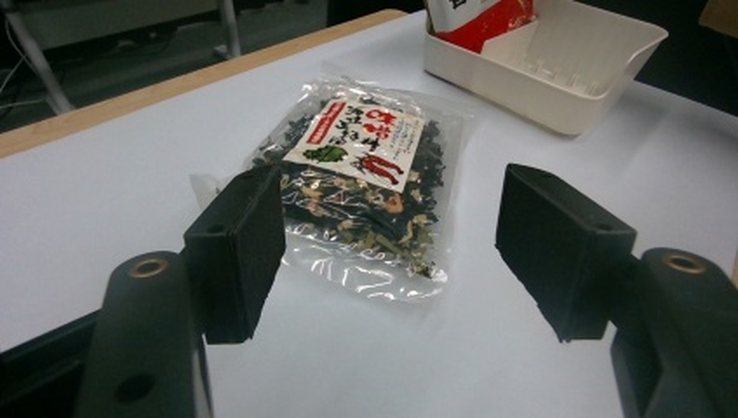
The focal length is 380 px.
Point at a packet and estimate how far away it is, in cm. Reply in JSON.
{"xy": [470, 21], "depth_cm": 43.9}
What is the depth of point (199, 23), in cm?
211.2
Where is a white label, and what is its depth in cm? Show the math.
Position in the image: (359, 140)
Endpoints: (309, 126), (413, 156)
Span in pixels = √((413 - 309)² + (156 - 126)²) = 108 px
Physical span ≈ 9.9 cm
Depth = focal length · physical span / span in pixels = 380 · 9.9 / 108 = 34.8 cm
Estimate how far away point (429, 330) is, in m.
0.24
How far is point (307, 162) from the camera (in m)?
0.30
